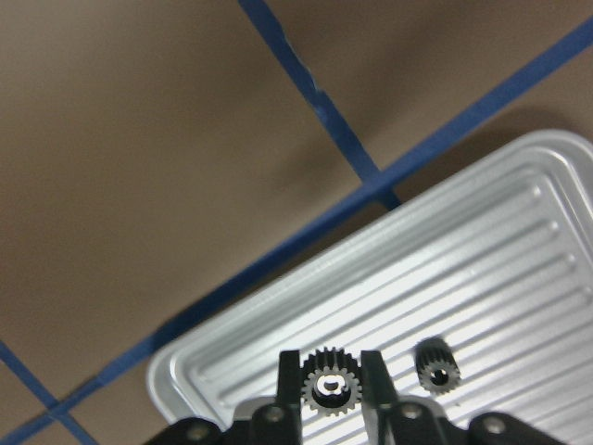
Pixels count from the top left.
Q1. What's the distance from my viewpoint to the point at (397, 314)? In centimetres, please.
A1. 22.8 centimetres.

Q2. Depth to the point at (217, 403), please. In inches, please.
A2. 10.0 inches.

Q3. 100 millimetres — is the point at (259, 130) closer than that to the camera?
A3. No.

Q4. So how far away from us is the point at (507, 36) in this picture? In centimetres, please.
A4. 18.9 centimetres.

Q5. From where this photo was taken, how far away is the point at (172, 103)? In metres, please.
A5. 0.211 metres.

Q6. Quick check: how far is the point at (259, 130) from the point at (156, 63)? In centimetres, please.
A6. 5.9 centimetres.

